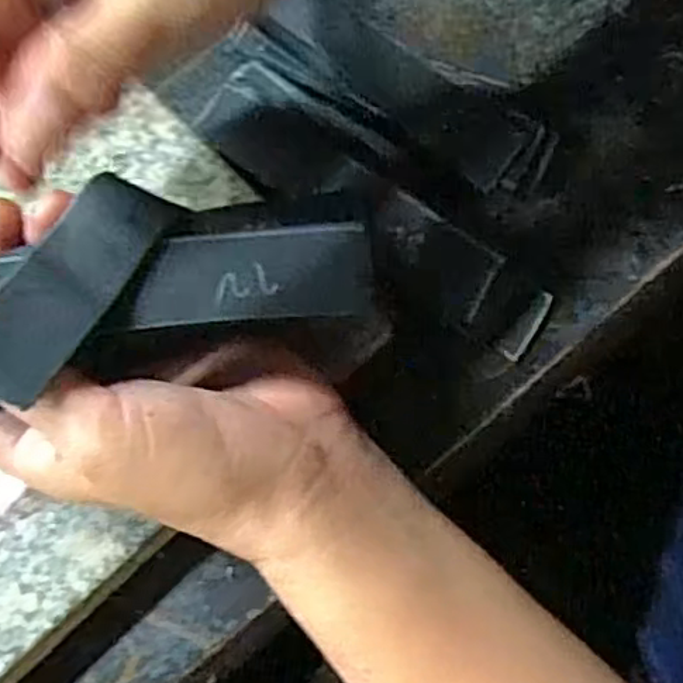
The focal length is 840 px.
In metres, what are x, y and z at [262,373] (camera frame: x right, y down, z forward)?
(-0.024, 0.010, 0.257)

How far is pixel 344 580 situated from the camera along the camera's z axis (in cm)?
23.7

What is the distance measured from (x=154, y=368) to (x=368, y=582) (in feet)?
0.307

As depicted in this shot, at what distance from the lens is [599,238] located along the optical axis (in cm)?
30.6

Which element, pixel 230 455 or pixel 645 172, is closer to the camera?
pixel 230 455

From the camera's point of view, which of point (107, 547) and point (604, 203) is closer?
point (107, 547)

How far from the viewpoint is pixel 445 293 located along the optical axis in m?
0.298

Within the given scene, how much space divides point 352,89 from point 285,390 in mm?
134

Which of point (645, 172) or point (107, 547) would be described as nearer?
point (107, 547)

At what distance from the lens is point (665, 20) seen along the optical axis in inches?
13.10

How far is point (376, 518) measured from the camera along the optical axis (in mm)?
247

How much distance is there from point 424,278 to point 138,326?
11.0 cm

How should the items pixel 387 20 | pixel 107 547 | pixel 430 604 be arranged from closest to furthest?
pixel 430 604, pixel 107 547, pixel 387 20

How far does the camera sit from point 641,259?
0.303 metres

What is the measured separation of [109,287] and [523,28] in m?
0.209

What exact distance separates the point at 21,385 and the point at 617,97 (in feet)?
0.793

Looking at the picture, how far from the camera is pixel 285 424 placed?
0.243 m

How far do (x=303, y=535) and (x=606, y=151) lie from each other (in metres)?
0.186

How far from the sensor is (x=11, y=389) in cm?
21.4

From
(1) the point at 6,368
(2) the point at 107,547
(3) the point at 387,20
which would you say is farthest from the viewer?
(3) the point at 387,20

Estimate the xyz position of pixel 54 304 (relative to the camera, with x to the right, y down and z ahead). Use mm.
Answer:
(-75, -9, 223)

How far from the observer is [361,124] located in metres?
0.320

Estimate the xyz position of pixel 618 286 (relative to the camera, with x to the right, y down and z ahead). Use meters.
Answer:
(0.100, -0.020, 0.301)
